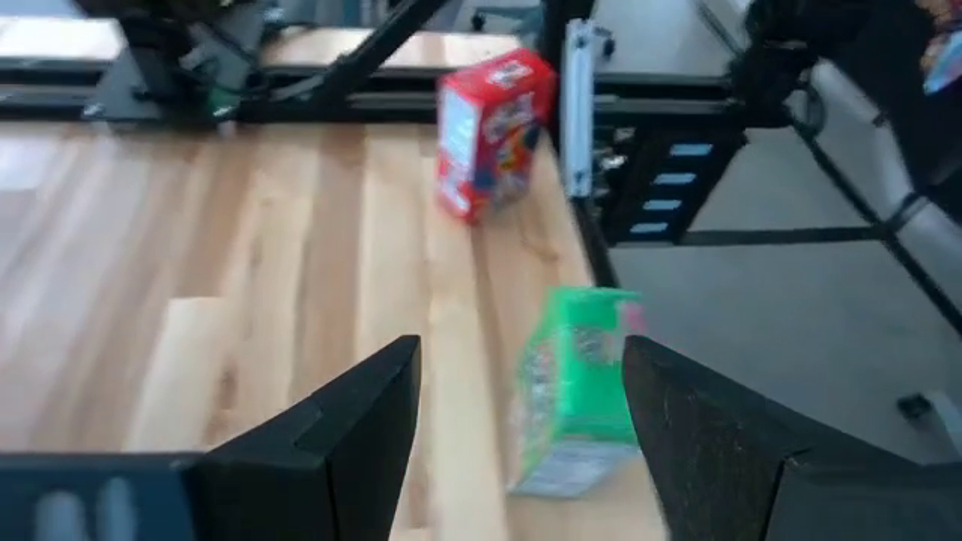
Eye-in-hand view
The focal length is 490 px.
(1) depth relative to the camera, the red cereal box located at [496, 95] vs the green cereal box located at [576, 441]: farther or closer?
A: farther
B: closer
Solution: A
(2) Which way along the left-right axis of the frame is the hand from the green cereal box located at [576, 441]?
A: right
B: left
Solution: B
